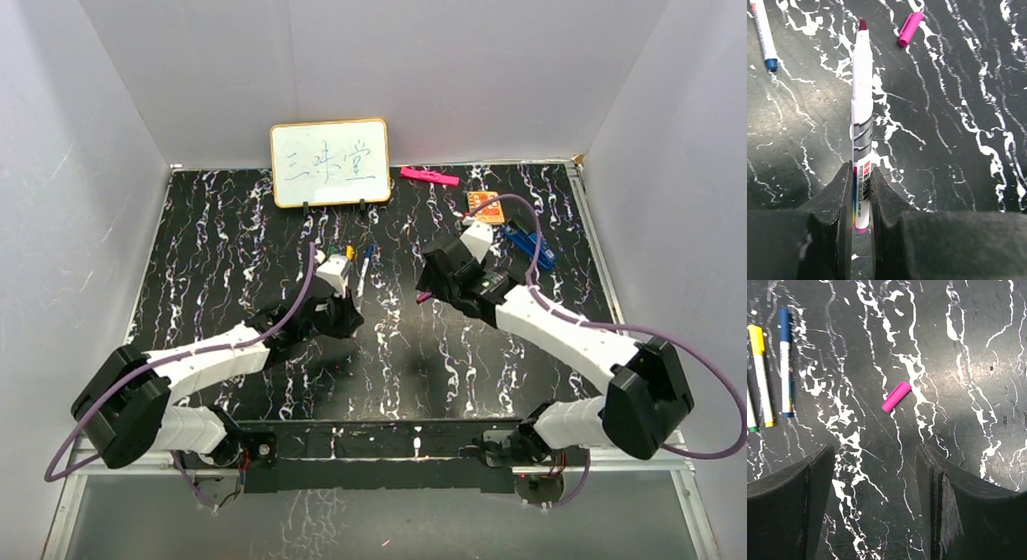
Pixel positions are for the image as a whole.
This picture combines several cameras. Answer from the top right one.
From the viewpoint of this photo, the spot at 797,65 is 0.205 meters away.
From the viewpoint of this photo, the pen near 862,105 is 0.099 meters away.
From the viewpoint of this photo, the spot at 1016,204 is 0.332 meters away.
From the viewpoint of this photo, the spot at 844,145 is 0.221 meters away.
From the viewpoint of this photo, the spot at 1015,67 is 0.346 meters away.
From the viewpoint of this photo, the spot at 925,116 is 0.268 meters away.
Seen from the camera, the spot at 1011,176 lies at a depth of 0.330 meters.
From the spot at 1004,164 to the pen near 862,105 it is 0.285 meters.
